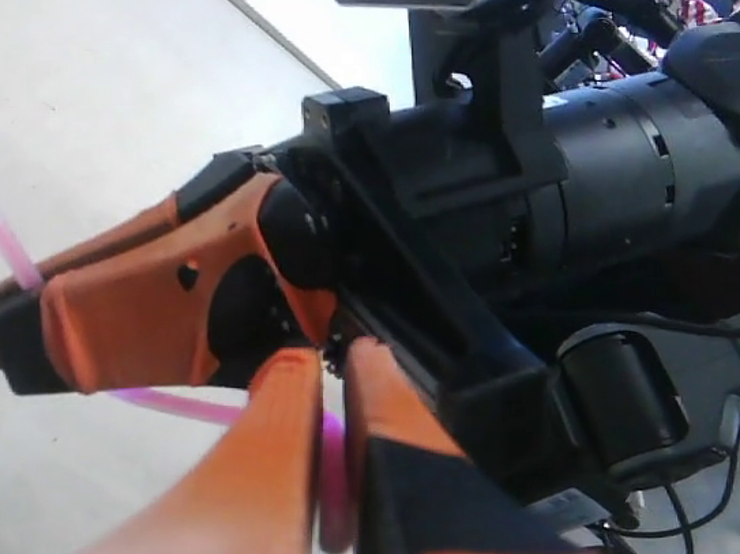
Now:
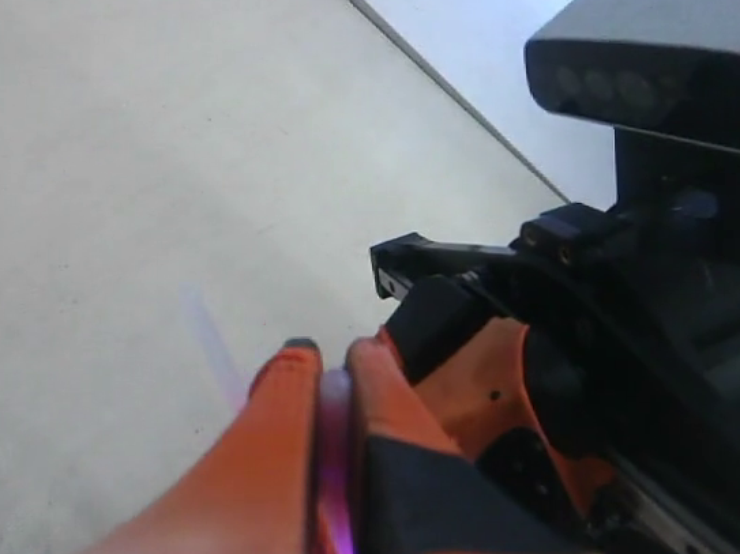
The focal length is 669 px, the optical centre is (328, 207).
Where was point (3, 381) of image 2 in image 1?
out of view
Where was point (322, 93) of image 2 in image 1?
[175, 72]
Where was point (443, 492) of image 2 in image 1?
on the gripper
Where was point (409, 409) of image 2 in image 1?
on the gripper
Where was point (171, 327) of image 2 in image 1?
hidden
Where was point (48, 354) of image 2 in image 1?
out of view
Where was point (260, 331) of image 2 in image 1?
hidden
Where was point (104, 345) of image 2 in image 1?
out of view
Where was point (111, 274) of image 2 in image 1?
out of view
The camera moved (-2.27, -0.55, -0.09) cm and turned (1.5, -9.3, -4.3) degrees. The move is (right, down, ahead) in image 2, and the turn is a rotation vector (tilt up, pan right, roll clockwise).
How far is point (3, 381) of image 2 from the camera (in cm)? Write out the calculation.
In image 1: out of view, so can't triangulate
Estimated depth ~ 33.7 cm
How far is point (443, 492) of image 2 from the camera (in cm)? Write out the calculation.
In image 1: it moves with the camera, so can't triangulate
Estimated depth ~ 7.2 cm
